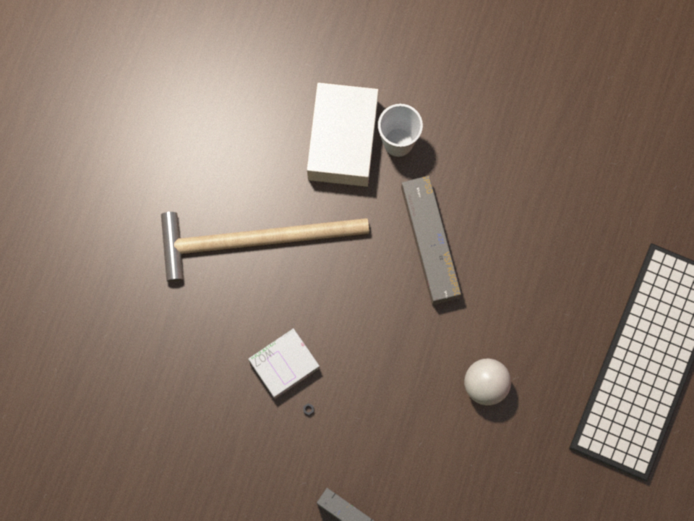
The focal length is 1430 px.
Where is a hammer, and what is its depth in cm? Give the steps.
Pixel: (244, 239)
Opposite edges: (163, 247), (368, 230)
Apparent size = sqrt((368 - 163)**2 + (247 - 230)**2) = 206 px
Physical size ~ 32.9 cm
Distance = focal length * physical size / apparent size = 1430 * 32.9 / 206 = 228.4 cm
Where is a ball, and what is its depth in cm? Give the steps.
Pixel: (487, 381)
Opposite edges: (465, 382), (510, 382)
Apparent size = 510 - 465 = 45 px
Physical size ~ 7.0 cm
Distance = focal length * physical size / apparent size = 1430 * 7.0 / 45 = 222.4 cm
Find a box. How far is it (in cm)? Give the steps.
Pixel: (342, 134)
Opposite edges: (336, 182), (347, 86)
Apparent size = sqrt((347 - 336)**2 + (182 - 86)**2) = 97 px
Physical size ~ 15.6 cm
Distance = focal length * physical size / apparent size = 1430 * 15.6 / 97 = 230.0 cm
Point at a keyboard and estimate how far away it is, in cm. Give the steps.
Pixel: (643, 368)
Opposite edges: (608, 465), (689, 259)
Apparent size = sqrt((689 - 608)**2 + (465 - 259)**2) = 221 px
Physical size ~ 35.7 cm
Distance = focal length * physical size / apparent size = 1430 * 35.7 / 221 = 231.0 cm
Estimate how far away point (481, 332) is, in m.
2.282
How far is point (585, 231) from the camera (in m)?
2.317
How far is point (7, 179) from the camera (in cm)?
233.4
